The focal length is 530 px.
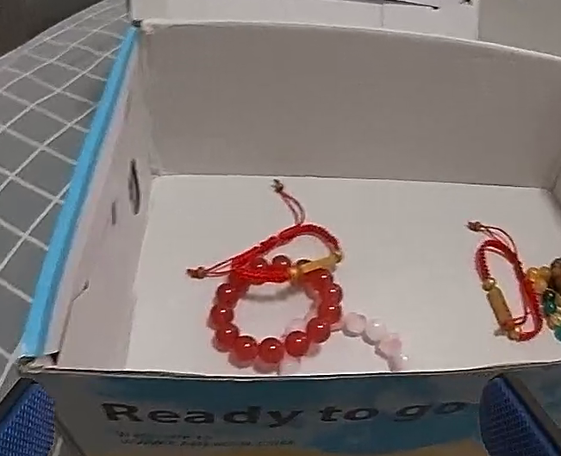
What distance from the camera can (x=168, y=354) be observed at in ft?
0.892

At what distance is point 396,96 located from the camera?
33.9cm

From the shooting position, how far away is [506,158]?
1.243 feet

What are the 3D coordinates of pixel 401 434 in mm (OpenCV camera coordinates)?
(45, 77, 183)

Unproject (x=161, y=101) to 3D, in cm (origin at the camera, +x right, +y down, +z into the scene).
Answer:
(-7.6, -8.2, 32.9)

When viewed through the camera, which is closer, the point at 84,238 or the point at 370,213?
the point at 84,238

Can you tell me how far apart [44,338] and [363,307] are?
0.647 ft

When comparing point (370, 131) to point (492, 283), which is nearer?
point (492, 283)

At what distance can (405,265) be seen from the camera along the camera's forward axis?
0.329m

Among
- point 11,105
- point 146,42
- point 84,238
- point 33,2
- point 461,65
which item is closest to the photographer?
point 84,238

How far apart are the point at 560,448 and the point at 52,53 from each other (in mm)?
543

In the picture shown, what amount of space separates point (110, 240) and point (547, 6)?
0.406m

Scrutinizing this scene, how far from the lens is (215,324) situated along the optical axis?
279 millimetres

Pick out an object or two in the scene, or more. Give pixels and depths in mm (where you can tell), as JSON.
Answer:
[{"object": "red cord bracelet", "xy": [270, 260]}, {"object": "red bead bracelet", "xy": [270, 316]}, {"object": "pink bead bracelet", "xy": [377, 334]}, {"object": "open blue-and-yellow cardboard box", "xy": [356, 433], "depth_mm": 179}]

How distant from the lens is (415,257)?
13.21 inches

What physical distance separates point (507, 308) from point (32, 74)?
451 mm

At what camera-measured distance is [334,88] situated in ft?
1.091

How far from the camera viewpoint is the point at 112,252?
0.795 feet
